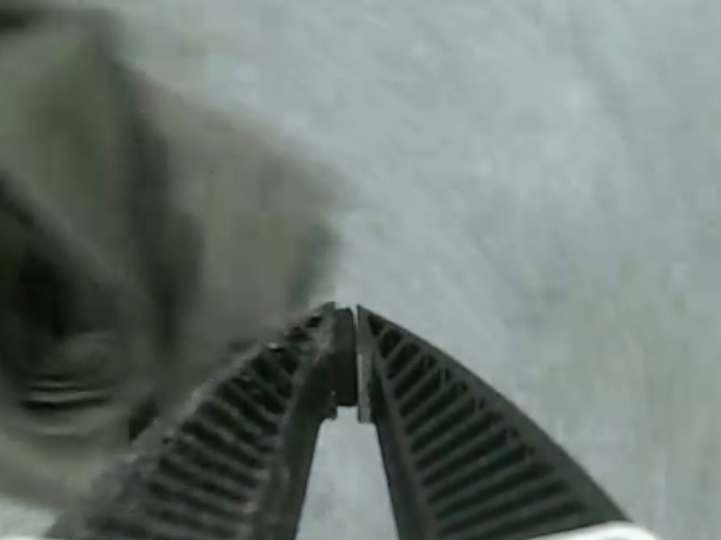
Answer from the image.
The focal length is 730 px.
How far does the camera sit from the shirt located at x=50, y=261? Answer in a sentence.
The shirt located at x=50, y=261 lies at roughly 212 mm from the camera.
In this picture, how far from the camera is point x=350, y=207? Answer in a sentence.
The camera sees point x=350, y=207 at a depth of 236 mm.
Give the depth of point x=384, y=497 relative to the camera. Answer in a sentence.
From the viewpoint of this photo, point x=384, y=497 is 242 mm away.
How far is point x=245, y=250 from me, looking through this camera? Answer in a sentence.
The estimated depth of point x=245, y=250 from the camera is 231 mm.
